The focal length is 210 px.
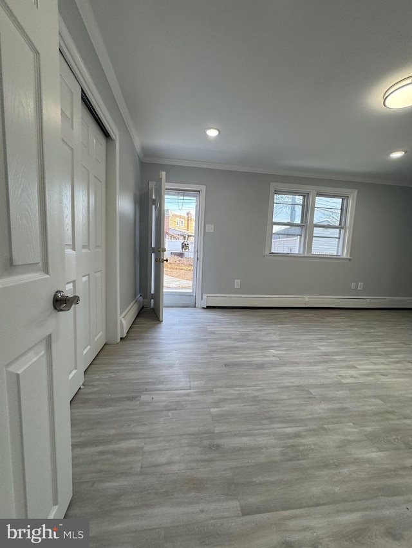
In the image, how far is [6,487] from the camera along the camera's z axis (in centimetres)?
46

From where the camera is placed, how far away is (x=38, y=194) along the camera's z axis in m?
0.56

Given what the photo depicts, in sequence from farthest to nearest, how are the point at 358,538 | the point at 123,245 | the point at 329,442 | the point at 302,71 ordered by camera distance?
1. the point at 123,245
2. the point at 302,71
3. the point at 329,442
4. the point at 358,538

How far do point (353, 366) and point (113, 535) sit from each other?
2.03 m

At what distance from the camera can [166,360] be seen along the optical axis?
187 centimetres

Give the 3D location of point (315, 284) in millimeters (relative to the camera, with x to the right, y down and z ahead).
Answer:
(2018, 189, 3910)

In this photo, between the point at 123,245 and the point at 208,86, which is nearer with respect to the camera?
the point at 208,86

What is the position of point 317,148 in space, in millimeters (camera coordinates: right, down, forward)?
(1481, -1665, 2820)

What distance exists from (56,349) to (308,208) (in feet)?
13.4

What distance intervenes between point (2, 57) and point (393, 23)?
6.69ft

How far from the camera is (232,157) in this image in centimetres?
317

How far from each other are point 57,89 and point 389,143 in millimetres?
3538

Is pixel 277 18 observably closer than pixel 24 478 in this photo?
No

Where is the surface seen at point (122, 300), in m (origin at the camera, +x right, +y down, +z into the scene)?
(-0.91, 0.30, 2.33)

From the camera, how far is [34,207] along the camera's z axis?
546 millimetres

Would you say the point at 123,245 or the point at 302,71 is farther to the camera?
the point at 123,245

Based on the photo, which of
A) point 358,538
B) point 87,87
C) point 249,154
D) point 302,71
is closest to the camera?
point 358,538

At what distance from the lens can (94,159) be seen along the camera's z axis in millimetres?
1645

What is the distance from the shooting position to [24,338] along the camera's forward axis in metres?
0.51

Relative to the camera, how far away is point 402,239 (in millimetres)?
4035

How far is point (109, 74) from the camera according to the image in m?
1.65

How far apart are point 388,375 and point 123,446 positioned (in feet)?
6.83

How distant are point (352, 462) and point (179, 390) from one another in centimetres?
101
